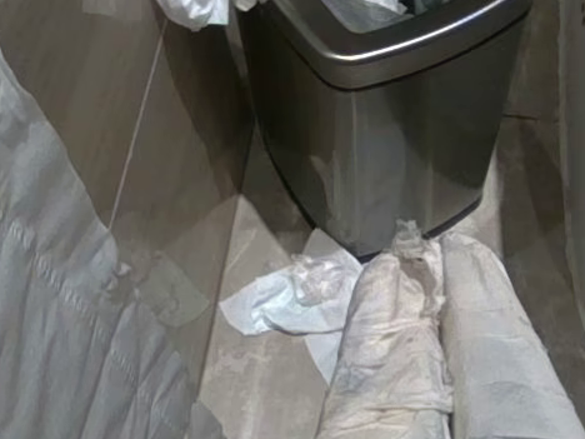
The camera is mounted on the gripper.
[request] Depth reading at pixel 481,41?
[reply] Roughly 56 cm from the viewpoint.
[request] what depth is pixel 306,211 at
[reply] Roughly 78 cm from the viewpoint.
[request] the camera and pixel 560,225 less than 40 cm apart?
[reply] no
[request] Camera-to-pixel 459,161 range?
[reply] I'd estimate 70 cm.
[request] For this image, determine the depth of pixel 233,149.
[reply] I'd say 81 cm.
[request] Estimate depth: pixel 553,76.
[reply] 89 cm.
